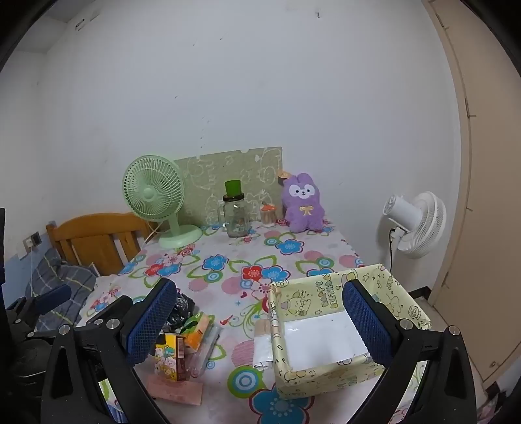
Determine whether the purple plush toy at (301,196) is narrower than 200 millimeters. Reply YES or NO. YES
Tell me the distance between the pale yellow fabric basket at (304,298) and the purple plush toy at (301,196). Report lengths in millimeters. 431 millimeters
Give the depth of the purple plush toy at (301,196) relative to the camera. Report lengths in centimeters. Its depth is about 66.5 centimeters.
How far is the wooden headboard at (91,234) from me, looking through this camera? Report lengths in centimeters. I'd estimate 78.6 centimeters.
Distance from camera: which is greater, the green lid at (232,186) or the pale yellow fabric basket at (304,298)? I think the green lid.
